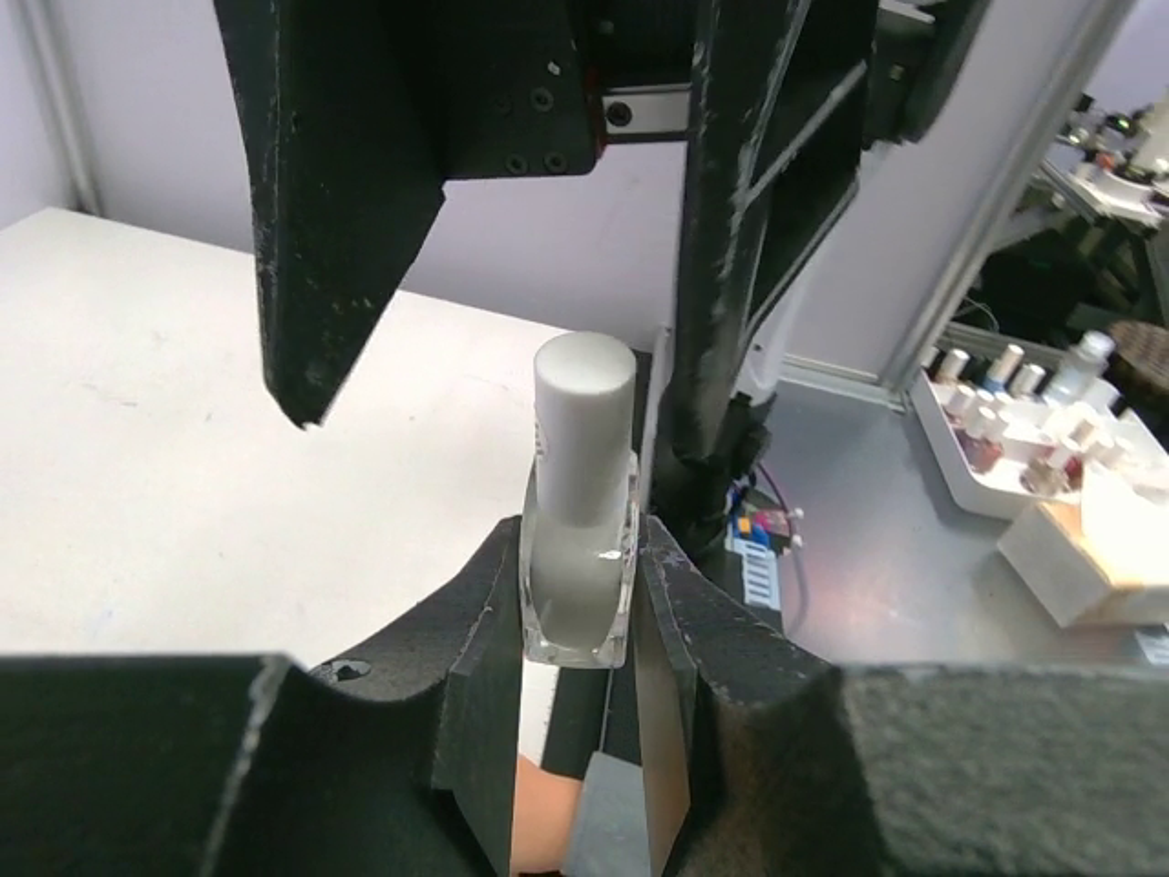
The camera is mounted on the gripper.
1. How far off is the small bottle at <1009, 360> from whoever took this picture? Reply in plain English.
Close to 82.3 centimetres.
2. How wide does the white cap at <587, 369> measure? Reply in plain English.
Around 1.6 centimetres, I'd say.
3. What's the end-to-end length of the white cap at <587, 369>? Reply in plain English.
Around 3.3 centimetres long.
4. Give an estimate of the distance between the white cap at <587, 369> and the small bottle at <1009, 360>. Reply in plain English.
It comes to 86.8 centimetres.
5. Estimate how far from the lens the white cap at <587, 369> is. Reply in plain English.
11.1 centimetres.
